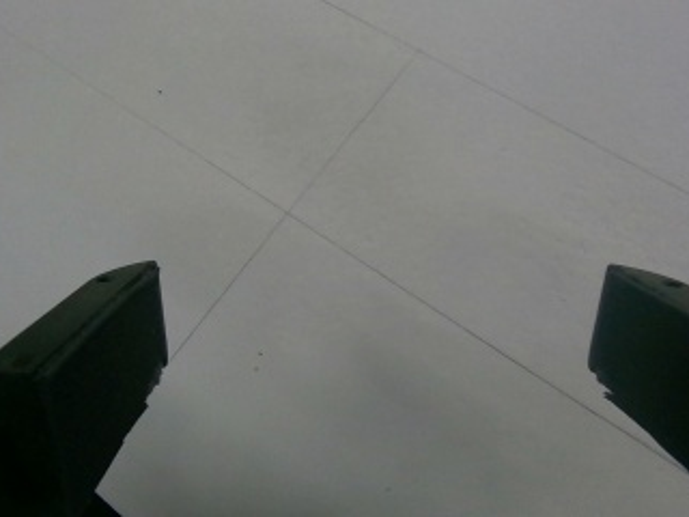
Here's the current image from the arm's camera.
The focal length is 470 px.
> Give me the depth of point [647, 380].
83 millimetres
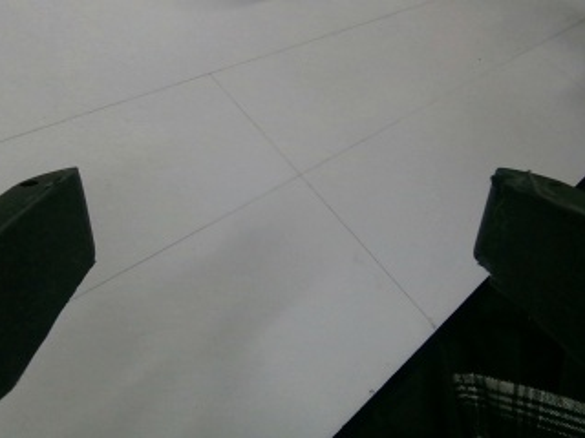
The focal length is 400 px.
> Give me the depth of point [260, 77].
264 millimetres
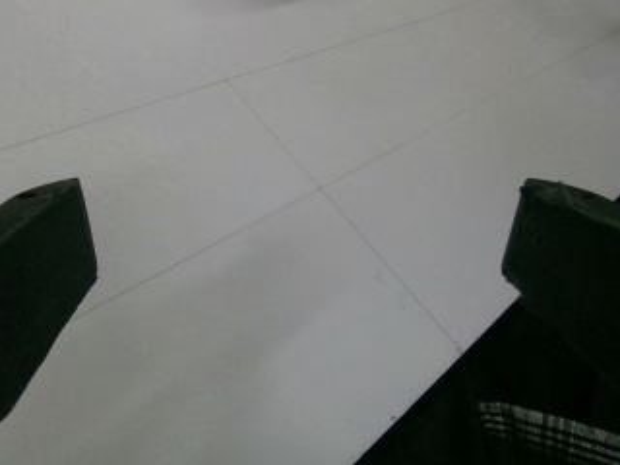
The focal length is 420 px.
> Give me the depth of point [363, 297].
205 millimetres
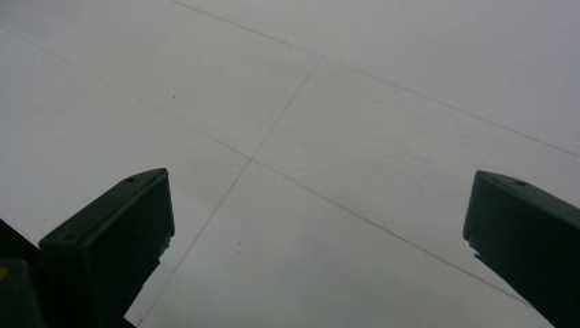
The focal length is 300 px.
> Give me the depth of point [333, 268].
158 millimetres
